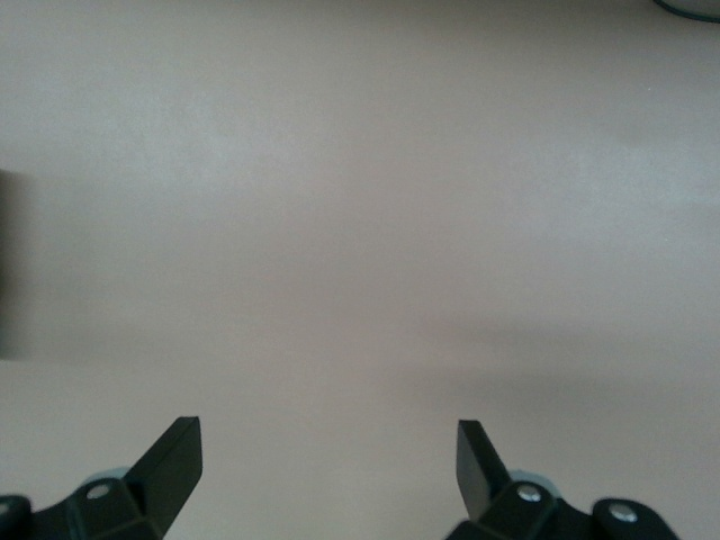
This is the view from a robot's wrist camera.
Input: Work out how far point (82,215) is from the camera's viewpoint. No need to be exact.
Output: 22 inches
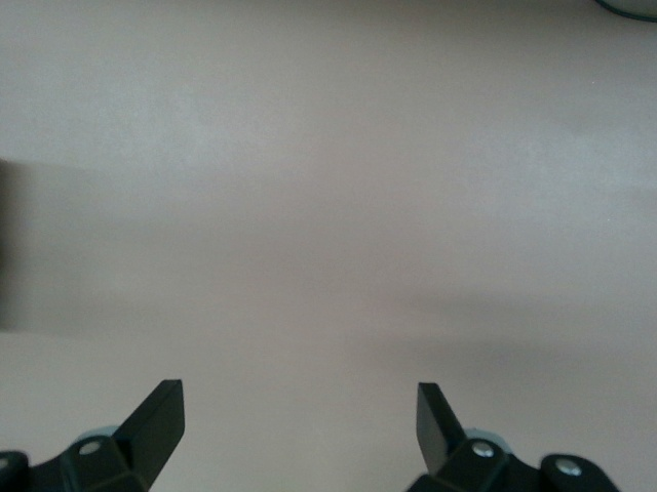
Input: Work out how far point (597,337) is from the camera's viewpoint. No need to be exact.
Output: 23 inches
